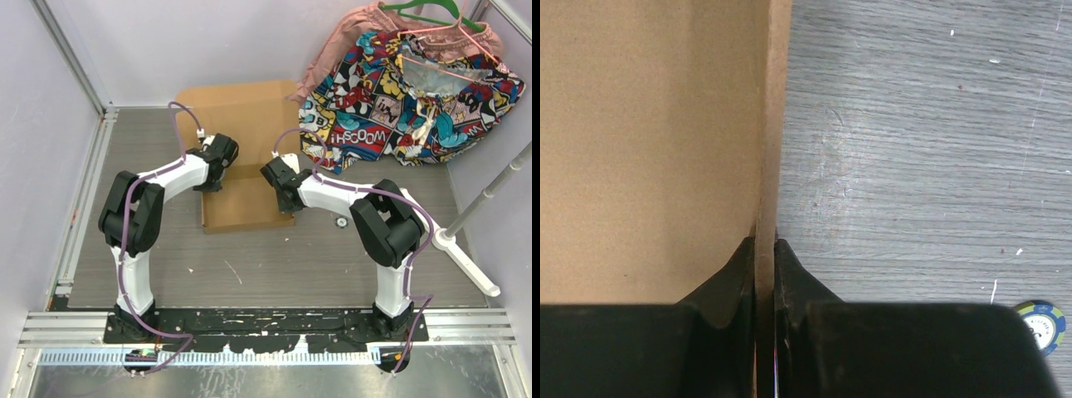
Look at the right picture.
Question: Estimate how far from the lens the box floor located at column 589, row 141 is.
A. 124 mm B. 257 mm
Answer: A

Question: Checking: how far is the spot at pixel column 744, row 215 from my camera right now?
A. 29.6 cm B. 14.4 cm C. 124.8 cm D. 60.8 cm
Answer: B

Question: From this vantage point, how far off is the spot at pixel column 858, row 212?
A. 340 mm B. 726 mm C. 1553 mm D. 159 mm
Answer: D

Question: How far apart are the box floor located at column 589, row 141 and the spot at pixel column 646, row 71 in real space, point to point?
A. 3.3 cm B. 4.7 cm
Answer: A

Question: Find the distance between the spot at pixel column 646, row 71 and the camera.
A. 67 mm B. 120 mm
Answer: B

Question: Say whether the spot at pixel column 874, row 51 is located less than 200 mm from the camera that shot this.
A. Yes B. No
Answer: A

